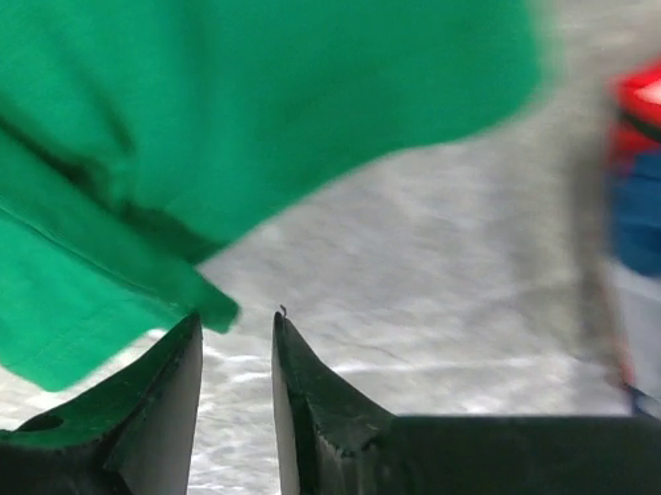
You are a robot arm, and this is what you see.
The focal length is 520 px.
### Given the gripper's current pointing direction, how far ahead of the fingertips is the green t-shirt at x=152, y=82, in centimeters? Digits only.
3.2

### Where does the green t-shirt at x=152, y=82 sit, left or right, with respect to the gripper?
left

